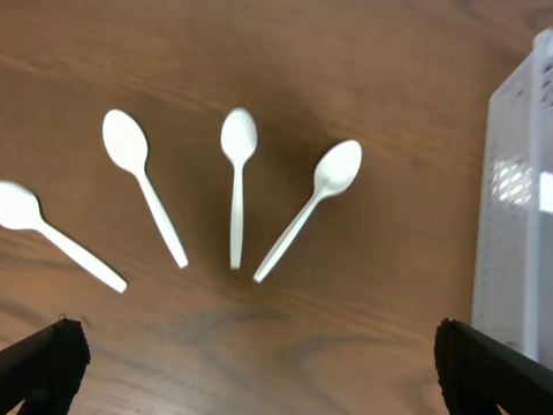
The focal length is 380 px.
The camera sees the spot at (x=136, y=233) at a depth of 34 cm.
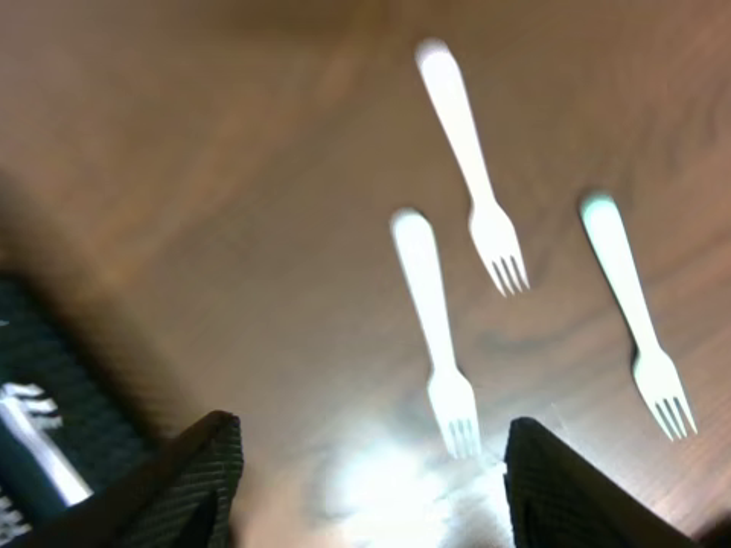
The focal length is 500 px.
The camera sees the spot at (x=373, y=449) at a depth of 34 cm.
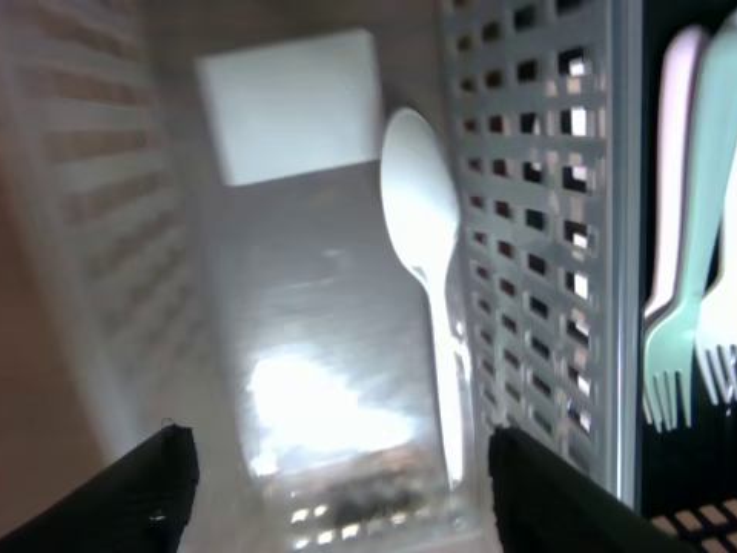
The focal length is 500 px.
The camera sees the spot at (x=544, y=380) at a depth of 16 cm.
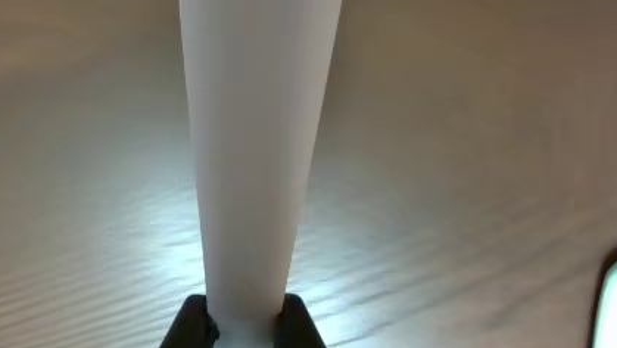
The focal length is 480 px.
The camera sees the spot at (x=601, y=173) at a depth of 21 cm.
